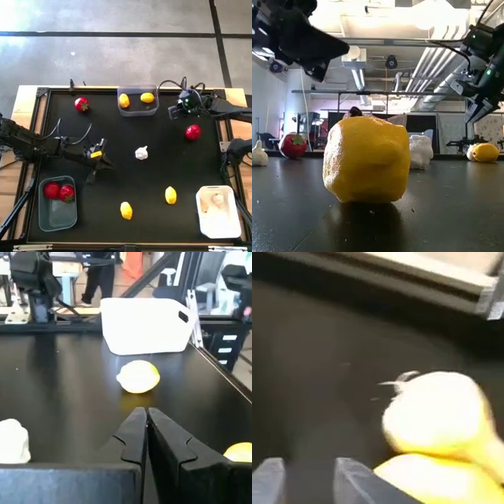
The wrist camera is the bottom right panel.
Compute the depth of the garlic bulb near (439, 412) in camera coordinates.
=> From the viewpoint of this photo, the garlic bulb near (439, 412) is 20.2 cm away.
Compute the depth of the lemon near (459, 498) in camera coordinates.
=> From the viewpoint of this photo, the lemon near (459, 498) is 18.5 cm away.
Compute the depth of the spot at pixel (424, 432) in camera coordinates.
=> From the viewpoint of this photo, the spot at pixel (424, 432) is 19.2 cm away.
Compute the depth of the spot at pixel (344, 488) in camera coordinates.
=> From the viewpoint of this photo, the spot at pixel (344, 488) is 9.1 cm away.
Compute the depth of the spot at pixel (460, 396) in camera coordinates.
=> From the viewpoint of this photo, the spot at pixel (460, 396) is 20.9 cm away.
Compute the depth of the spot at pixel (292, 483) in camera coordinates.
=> From the viewpoint of this photo, the spot at pixel (292, 483) is 20.9 cm away.
